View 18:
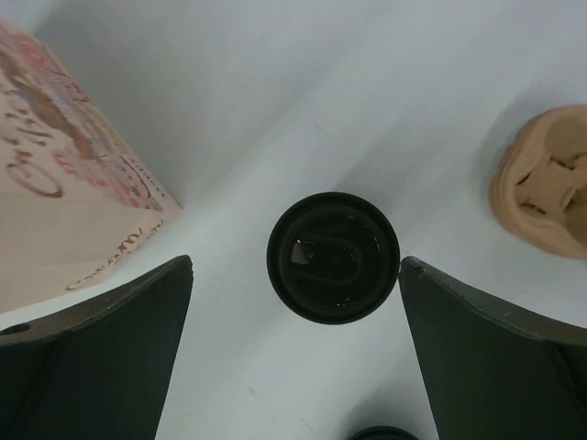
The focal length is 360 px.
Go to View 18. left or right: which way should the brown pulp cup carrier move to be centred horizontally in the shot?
Left.
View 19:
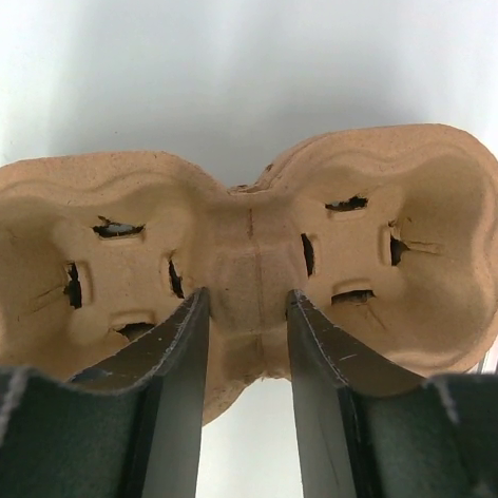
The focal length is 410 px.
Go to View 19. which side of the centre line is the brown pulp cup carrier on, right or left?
Left.
